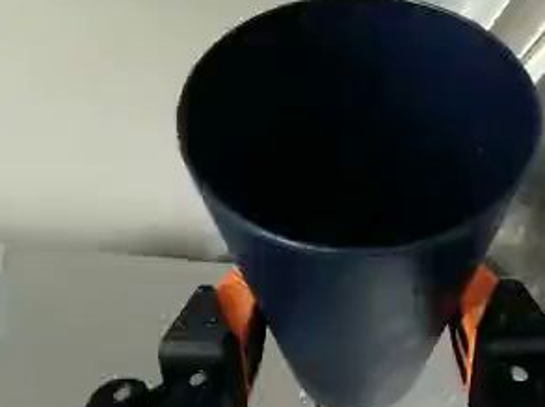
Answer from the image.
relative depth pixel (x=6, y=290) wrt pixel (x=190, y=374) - 30.5cm.
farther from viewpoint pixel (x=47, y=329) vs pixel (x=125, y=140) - Pixel (x=125, y=140).
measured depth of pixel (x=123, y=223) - 57.7cm.
